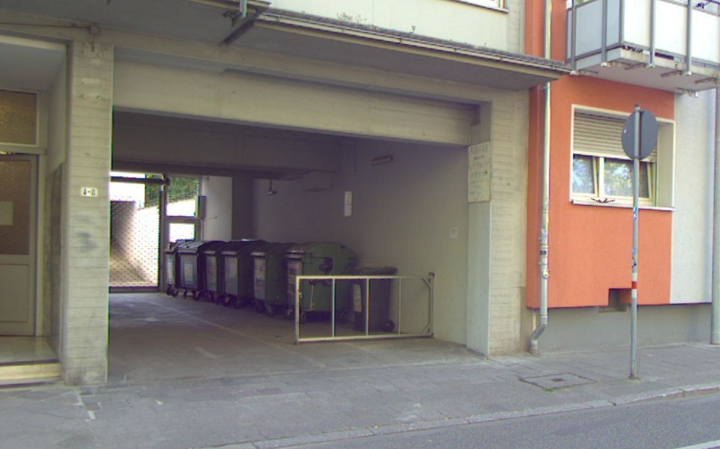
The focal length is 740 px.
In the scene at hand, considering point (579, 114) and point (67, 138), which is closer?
point (67, 138)

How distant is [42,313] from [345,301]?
5.86 m

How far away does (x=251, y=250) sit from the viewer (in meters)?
15.4

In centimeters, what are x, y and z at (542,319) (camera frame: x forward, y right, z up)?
(1029, 259, -131)

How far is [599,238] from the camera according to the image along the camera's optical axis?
10672 millimetres

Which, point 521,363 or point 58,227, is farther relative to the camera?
point 521,363

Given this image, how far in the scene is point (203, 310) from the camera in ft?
46.9

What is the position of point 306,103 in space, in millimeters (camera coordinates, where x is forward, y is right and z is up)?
(9398, -665, 1457)

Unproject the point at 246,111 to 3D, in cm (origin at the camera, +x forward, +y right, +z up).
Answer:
(902, -136, 131)

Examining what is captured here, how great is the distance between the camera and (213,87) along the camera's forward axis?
884cm

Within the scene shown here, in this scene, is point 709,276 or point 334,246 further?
point 334,246

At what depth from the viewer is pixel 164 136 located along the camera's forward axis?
43.3ft

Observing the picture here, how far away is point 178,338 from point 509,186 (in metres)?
5.03

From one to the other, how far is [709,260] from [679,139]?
1.95 m

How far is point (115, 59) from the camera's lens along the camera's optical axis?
839cm

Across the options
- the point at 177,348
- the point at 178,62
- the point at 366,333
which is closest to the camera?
the point at 178,62

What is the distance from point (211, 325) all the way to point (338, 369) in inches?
155

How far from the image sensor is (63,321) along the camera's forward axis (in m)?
7.60

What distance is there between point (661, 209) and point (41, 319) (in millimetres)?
9067

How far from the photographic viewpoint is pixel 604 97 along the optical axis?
10.7 m

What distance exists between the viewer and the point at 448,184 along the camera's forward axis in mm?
11090

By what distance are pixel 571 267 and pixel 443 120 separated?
107 inches

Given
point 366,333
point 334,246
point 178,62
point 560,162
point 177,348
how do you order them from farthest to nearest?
point 334,246 > point 366,333 > point 560,162 > point 177,348 > point 178,62
